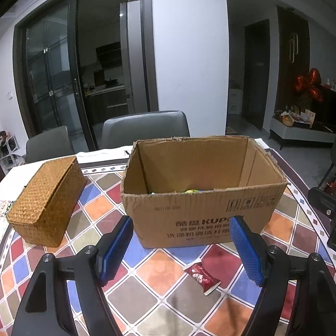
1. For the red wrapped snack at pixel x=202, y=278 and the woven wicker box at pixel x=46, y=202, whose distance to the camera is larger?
woven wicker box
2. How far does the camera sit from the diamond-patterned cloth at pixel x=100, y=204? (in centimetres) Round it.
38
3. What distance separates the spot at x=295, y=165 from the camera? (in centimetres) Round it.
158
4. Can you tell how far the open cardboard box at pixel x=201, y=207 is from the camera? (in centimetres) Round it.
19
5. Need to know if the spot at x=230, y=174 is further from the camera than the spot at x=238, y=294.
yep
